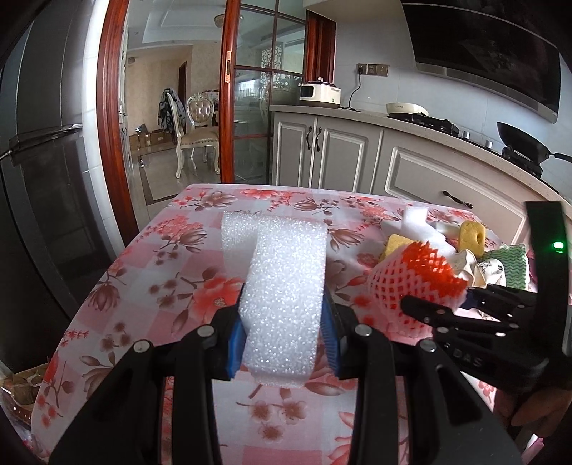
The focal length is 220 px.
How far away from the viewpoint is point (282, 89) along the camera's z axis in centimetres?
140.6

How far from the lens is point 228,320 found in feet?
0.271

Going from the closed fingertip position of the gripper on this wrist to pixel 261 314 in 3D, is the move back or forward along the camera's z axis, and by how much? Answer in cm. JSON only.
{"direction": "back", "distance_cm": 4.4}

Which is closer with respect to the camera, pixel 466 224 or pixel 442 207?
pixel 466 224

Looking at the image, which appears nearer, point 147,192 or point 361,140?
point 361,140

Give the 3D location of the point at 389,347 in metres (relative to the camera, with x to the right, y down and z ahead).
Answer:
(0.038, 0.040, 0.065)

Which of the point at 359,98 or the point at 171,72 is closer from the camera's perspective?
the point at 359,98

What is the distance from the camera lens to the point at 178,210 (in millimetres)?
391

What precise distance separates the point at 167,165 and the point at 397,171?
3259 mm

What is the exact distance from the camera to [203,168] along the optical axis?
2.937 m

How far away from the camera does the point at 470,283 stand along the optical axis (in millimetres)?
192

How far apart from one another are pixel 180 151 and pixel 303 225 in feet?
8.564

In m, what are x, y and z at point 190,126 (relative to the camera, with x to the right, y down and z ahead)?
(-1.505, -1.740, 2.998)

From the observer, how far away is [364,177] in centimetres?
92.4

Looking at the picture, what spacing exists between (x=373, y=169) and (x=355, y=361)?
3.083 feet

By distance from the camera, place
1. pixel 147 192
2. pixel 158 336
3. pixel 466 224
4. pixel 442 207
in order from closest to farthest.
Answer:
pixel 158 336 → pixel 466 224 → pixel 442 207 → pixel 147 192

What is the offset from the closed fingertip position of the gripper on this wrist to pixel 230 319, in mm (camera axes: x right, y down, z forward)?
(-22, -1, -47)

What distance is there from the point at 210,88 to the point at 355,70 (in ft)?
12.066

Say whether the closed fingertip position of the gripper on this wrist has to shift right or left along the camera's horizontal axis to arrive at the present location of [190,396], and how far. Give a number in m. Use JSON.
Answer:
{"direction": "left", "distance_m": 0.027}

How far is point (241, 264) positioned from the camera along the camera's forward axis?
12.8cm

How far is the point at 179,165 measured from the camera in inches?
91.15

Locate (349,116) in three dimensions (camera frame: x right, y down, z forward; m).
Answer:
(0.284, -0.523, 0.840)

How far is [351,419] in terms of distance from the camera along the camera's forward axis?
4.76 inches

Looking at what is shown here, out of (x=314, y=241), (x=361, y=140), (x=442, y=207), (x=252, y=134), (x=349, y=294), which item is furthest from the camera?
(x=252, y=134)

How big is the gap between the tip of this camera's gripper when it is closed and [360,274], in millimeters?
165

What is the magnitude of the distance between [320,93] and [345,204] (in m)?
1.120

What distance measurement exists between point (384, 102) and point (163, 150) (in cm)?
420.5
